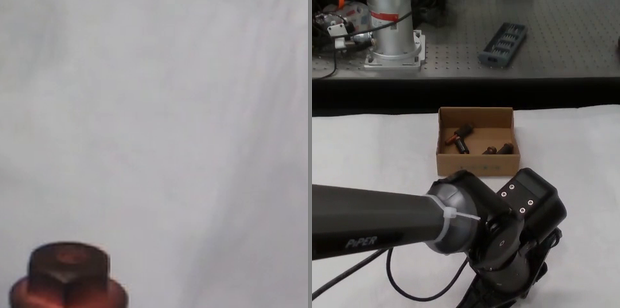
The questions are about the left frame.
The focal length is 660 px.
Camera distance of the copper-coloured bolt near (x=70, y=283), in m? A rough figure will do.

0.10

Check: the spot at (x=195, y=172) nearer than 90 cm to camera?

Yes.

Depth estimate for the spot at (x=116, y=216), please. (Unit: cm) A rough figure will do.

36

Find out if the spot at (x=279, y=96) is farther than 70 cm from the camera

No.

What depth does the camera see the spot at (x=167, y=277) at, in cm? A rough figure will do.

36

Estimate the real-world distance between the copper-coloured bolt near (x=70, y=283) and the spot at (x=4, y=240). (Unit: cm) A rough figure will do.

27

